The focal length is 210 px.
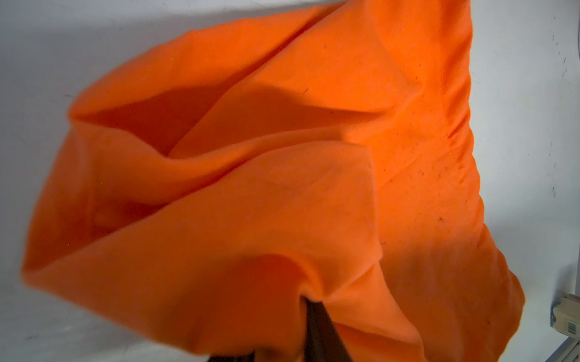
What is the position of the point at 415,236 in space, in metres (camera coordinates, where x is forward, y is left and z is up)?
(0.168, -0.097, -0.041)

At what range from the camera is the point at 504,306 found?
25.0cm

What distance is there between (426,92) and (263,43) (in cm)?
13.4

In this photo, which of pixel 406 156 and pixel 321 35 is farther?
pixel 406 156

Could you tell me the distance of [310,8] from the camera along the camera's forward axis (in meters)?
0.11

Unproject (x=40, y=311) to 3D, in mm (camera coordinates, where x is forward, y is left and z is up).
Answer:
(77, 95, -46)

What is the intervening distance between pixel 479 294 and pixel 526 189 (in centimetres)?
17.0

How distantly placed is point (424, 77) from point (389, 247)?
0.12 metres

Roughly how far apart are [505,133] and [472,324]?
0.657 ft

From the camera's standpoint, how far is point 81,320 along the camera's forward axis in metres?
0.08

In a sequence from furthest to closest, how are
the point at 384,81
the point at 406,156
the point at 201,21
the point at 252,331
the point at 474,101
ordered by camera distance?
1. the point at 474,101
2. the point at 406,156
3. the point at 384,81
4. the point at 201,21
5. the point at 252,331

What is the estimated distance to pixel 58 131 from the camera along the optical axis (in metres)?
0.07

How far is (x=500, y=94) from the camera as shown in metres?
0.24

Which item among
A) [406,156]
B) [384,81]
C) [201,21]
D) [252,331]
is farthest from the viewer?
[406,156]

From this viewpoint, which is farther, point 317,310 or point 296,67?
point 296,67

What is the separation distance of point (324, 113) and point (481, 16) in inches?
8.81

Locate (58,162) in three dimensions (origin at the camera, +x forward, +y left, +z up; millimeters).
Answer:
(74, 85, 6)

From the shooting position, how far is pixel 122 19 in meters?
0.08

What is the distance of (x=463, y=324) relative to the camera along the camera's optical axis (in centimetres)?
21.3

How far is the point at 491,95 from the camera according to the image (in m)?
0.23

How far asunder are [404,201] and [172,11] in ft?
0.56

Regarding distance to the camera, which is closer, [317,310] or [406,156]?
[317,310]

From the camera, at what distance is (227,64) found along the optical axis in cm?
9.2
